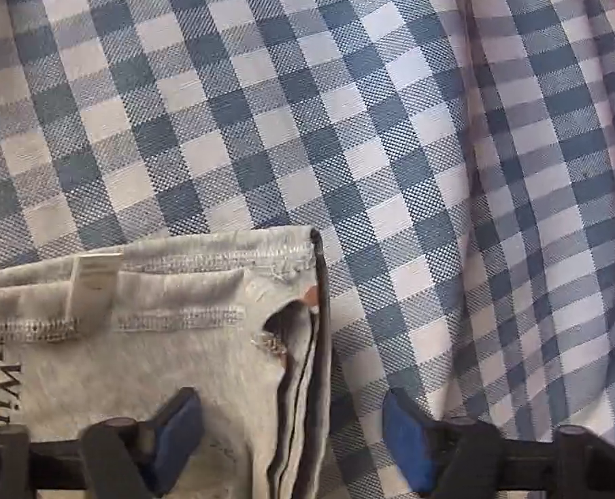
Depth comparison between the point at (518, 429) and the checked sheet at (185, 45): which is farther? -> The point at (518, 429) sits farther back.
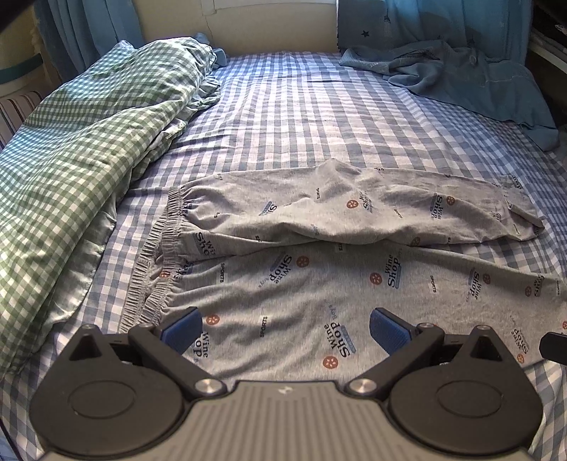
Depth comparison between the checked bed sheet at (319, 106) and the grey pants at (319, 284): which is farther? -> The checked bed sheet sits farther back.
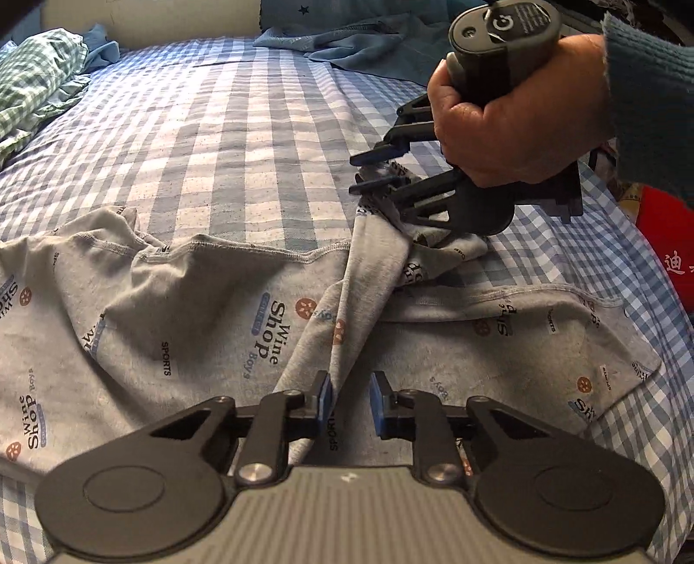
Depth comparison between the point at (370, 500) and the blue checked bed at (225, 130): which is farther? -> The blue checked bed at (225, 130) sits farther back.
